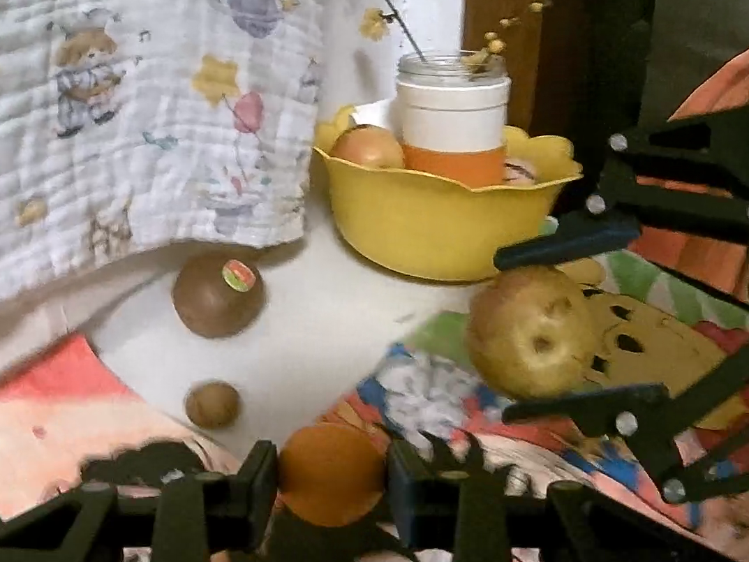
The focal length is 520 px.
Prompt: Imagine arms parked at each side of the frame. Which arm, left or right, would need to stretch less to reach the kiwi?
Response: Left.

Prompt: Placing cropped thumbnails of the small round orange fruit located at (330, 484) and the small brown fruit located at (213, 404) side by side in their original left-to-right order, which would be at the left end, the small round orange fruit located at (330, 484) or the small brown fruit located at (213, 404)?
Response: The small brown fruit.

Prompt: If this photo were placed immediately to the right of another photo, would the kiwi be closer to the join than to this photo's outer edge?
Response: Yes.

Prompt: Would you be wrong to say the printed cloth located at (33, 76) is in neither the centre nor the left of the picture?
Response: Yes.

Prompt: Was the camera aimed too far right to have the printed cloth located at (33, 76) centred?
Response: Yes.

